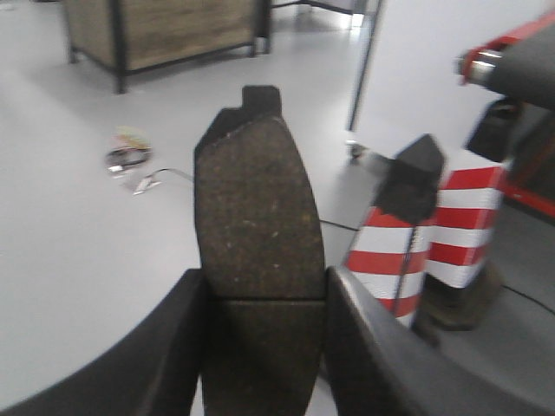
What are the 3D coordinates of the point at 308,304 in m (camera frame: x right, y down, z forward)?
(0.012, 0.032, 0.119)

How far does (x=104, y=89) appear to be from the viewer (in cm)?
259.7

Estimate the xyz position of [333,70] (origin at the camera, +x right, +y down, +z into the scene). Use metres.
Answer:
(0.476, -0.858, 3.053)

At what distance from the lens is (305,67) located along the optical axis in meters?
3.078

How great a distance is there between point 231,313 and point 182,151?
2.002 m

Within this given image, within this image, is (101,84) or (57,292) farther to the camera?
(101,84)

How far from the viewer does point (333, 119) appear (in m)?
2.430

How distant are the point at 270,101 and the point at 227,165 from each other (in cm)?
2.5

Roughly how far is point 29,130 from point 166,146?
2.335ft

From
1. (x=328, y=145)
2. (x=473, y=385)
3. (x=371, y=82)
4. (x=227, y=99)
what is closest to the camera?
(x=473, y=385)

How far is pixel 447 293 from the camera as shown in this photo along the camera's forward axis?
134.2 cm

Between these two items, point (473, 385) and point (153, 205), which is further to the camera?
point (153, 205)

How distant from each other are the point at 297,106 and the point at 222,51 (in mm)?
783

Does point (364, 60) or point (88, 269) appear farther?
point (364, 60)

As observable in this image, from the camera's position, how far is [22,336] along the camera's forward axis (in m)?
1.216

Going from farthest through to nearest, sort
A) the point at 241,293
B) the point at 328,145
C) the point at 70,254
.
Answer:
the point at 328,145
the point at 70,254
the point at 241,293

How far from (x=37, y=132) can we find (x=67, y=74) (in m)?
0.758

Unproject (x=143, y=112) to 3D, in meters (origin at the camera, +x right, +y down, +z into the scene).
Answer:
(-0.687, -0.437, 2.383)

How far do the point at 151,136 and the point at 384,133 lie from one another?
44.98 inches

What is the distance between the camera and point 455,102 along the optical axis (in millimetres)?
1594

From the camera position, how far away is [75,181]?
182.3 centimetres

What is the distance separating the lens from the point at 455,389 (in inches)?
2.65

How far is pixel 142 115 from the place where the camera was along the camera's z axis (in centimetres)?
234.3
